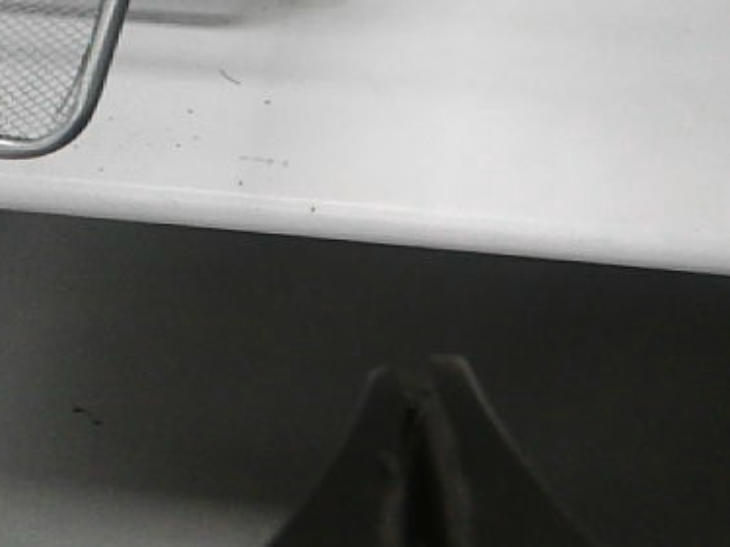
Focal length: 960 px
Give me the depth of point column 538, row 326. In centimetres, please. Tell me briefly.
Somewhere near 92.3 cm.
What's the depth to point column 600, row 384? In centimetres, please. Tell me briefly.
Estimated at 97.1 cm.
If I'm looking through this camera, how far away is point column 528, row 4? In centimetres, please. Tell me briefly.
Approximately 39.3 cm.
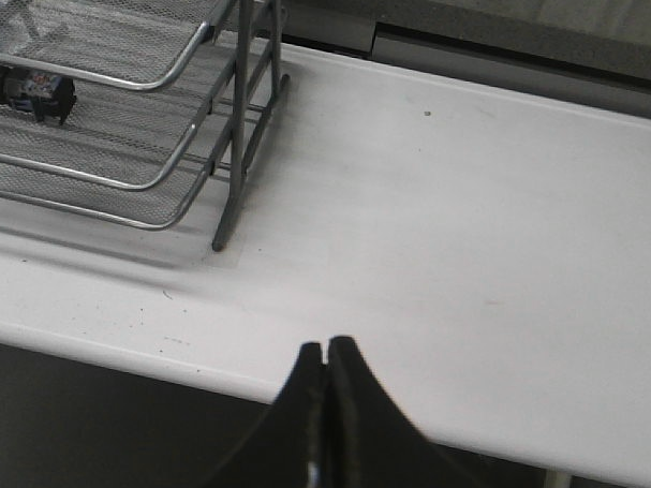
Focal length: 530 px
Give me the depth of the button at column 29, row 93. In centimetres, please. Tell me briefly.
Somewhere near 37.1 cm.
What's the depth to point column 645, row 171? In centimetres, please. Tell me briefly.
Estimated at 61.0 cm.
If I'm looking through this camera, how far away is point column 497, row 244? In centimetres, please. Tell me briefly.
Approximately 50.5 cm.
